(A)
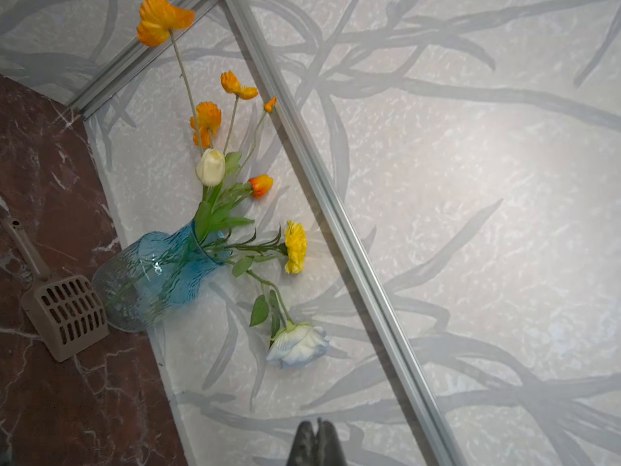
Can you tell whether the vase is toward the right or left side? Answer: Left.
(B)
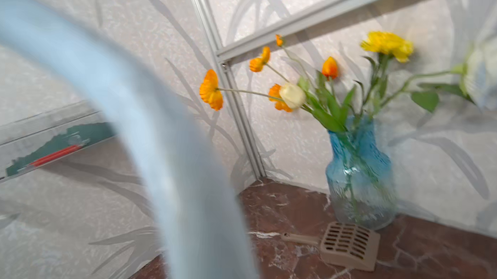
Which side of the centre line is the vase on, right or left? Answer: Right.
